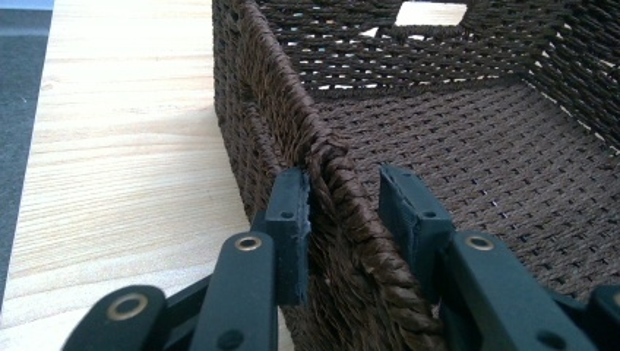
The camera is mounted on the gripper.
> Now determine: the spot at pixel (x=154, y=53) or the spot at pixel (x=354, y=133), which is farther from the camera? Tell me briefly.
The spot at pixel (x=154, y=53) is more distant.
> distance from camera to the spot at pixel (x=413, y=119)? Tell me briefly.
Roughly 28 centimeters.
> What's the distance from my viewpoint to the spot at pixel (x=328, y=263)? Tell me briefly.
It's roughly 9 centimeters from the lens.
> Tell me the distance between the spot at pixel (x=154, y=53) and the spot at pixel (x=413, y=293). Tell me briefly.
32 centimeters
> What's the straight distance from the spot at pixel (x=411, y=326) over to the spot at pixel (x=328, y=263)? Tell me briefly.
Around 3 centimeters.
